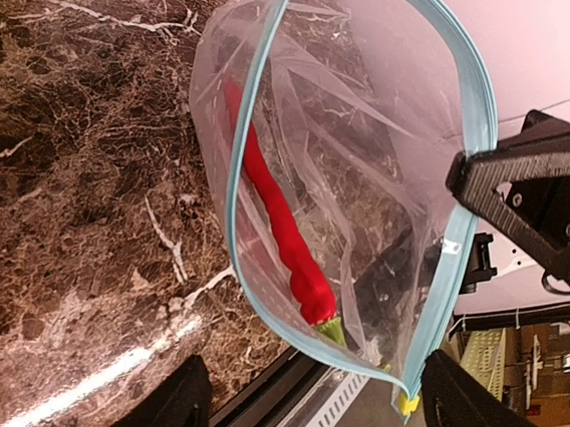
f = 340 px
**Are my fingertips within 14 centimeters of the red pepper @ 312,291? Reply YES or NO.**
YES

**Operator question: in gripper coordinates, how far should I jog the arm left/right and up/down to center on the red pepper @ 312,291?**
left by 0.1 centimeters, down by 5.0 centimeters

